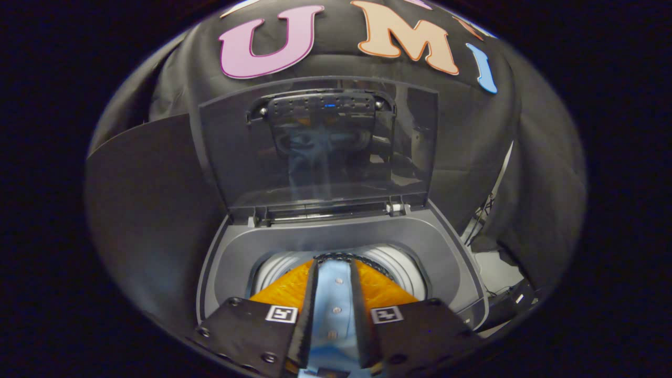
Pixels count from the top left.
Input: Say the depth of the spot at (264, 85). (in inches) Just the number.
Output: 6.2
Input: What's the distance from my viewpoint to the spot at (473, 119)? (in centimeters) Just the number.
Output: 39.0
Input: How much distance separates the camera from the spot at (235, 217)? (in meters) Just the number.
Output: 0.251
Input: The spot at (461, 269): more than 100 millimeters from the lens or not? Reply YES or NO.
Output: YES.
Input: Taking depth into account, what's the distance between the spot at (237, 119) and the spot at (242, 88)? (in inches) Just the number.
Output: 9.8
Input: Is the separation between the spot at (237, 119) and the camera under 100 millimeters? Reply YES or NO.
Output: NO.
